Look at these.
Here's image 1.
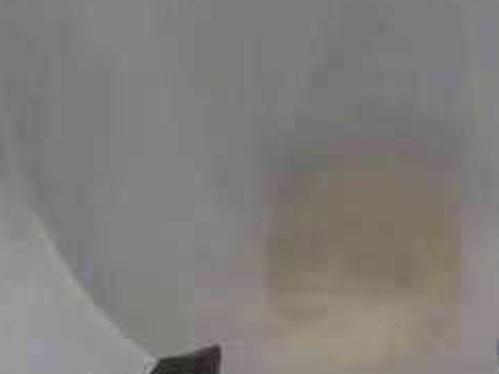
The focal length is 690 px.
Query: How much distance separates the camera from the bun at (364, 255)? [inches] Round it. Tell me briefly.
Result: Maybe 11 in.
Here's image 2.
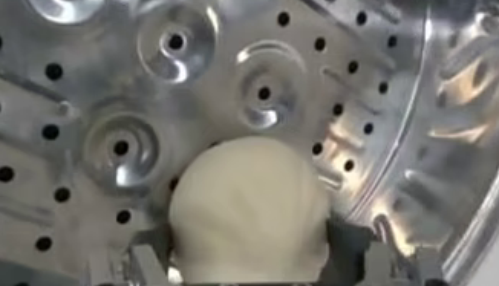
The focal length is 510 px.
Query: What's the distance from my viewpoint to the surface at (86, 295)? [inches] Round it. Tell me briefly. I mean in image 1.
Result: 11 in from the camera.
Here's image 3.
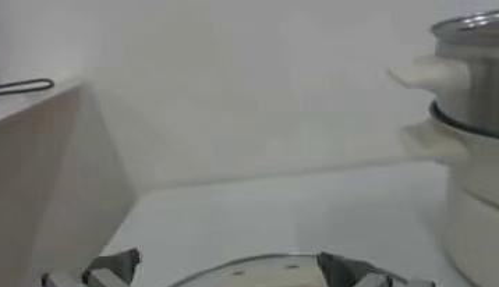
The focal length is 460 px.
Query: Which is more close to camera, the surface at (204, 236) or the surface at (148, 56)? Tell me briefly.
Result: The surface at (204, 236) is nearer the lens.
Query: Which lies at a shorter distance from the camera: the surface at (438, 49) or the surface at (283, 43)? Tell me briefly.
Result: The surface at (438, 49) is closer.
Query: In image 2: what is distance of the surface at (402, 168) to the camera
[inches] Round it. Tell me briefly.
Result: The camera is 11 in from the surface at (402, 168).
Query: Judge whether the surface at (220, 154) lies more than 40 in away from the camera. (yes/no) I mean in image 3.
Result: no
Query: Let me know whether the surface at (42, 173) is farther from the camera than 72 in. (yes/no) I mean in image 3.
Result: no
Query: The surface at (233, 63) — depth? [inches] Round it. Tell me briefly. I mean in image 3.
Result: About 28 in from the camera.
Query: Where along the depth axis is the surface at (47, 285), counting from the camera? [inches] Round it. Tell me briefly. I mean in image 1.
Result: About 11 in.
